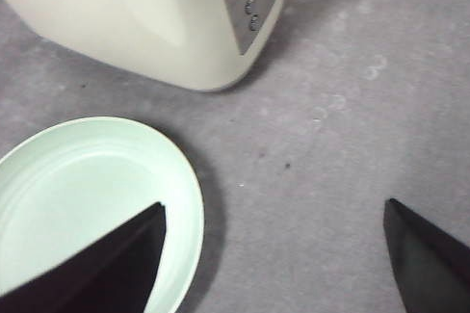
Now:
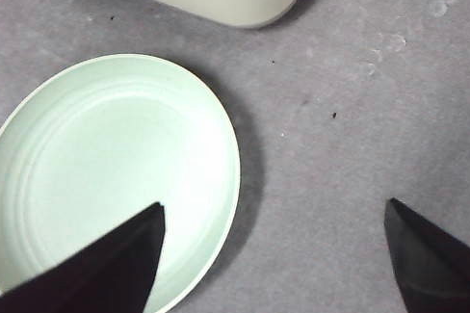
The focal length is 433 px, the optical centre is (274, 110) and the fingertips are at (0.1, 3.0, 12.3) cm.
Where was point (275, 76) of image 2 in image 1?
[234, 133]
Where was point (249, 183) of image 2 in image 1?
[212, 231]
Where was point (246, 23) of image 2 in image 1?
[206, 87]
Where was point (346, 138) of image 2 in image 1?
[299, 185]
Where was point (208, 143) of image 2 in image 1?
[173, 196]
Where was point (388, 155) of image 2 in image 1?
[336, 199]
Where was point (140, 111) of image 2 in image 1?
[108, 168]
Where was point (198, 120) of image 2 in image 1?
[164, 175]
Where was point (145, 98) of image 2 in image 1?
[114, 157]
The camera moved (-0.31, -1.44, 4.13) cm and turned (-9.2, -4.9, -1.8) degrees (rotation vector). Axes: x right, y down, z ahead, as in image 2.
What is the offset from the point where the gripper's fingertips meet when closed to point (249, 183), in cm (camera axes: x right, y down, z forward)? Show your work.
In image 1: (212, 231)
Lens distortion: small
With the camera's turn undone = (212, 231) rotated by (9.2, 4.9, 1.8) degrees = (248, 157)
Shift in y = 157 - 183 = -26 px
Pixels from centre = 157 - 110 = 47 px
Depth = (focal length * move down - pixels from centre * move ahead) / shift = (433 * (-1.44) - 47 * 4.13) / (-26) = (-623.52 - 194.11) / (-26) = -817.63 / (-26) = 31.4 cm
Right of the camera = (x - centre x) * depth / focal length = (249 - 274) * 31.4 / 433 = -1.8 cm
Down from the camera = (y - centre y) * depth / focal length = (183 - 110) * 31.4 / 433 = 5.3 cm
From the fingertips = (right, down, depth) - fingertips = (-1.8, 5.3, 31.4) - (0.1, 3.0, 12.3) = (-1.9, 2.3, 19.1) cm
If I closed now, would that point be between the fingertips? no
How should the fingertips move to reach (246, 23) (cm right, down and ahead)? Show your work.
In image 1: (206, 87)
Lens distortion: small
With the camera's turn undone = (206, 87) rotated by (9.2, 4.9, 1.8) degrees = (244, 15)
Shift in y = 15 - 23 = -8 px, too small to triangulate
Estimated depth ~ 33.1 cm
Right of the camera = (x - centre x) * depth / focal length = (246 - 274) * 33.1 / 433 = -2.1 cm
Down from the camera = (y - centre y) * depth / focal length = (23 - 110) * 33.1 / 433 = -6.7 cm
From the fingertips = (right, down, depth) - fingertips = (-2.1, -6.7, 33.1) - (0.1, 3.0, 12.3) = (-2.2, -9.7, 20.8) cm
If I closed now, would that point be between the fingertips? no
